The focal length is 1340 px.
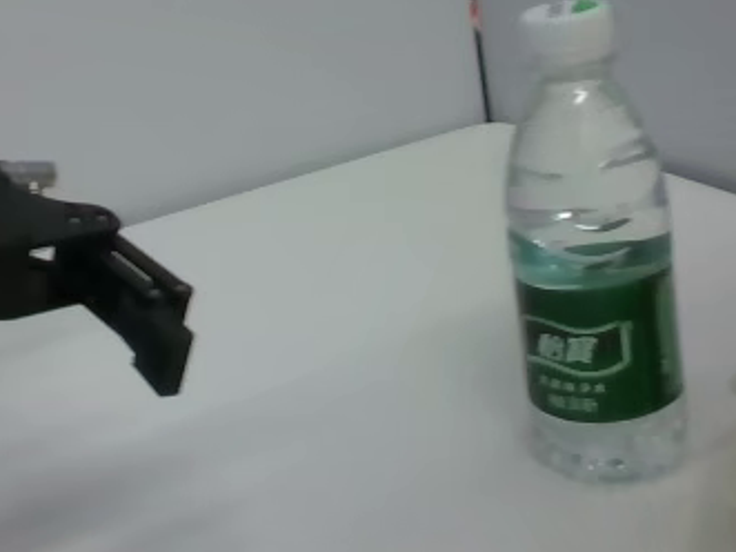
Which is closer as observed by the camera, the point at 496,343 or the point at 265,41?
the point at 496,343

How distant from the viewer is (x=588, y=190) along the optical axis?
0.47m

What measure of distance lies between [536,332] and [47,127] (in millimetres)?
466

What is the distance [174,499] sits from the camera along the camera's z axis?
1.833 feet

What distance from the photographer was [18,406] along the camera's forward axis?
2.190ft

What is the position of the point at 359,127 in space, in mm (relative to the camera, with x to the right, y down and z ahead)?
(-6, -106, 958)

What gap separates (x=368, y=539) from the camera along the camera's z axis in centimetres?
51.0

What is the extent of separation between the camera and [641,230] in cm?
47.7

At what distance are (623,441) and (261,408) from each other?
0.606 feet

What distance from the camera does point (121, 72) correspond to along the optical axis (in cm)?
86.7

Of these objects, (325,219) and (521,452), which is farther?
(325,219)

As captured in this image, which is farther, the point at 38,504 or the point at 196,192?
the point at 196,192

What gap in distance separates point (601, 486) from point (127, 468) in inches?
8.06

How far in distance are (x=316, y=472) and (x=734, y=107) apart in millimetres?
357

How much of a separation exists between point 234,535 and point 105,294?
14.6 cm

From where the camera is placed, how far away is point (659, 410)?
50.4cm

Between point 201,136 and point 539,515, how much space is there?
47.4 cm

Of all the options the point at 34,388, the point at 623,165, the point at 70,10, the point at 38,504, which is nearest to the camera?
the point at 623,165

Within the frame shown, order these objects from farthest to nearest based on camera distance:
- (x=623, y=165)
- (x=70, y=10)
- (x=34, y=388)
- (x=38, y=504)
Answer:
(x=70, y=10), (x=34, y=388), (x=38, y=504), (x=623, y=165)

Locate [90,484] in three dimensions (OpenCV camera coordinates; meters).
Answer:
(-0.119, 0.089, 0.582)

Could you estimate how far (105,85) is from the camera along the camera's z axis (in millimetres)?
866

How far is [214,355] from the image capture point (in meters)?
0.69

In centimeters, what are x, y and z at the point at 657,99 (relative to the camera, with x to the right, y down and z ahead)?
(17.7, -10.9, 82.8)
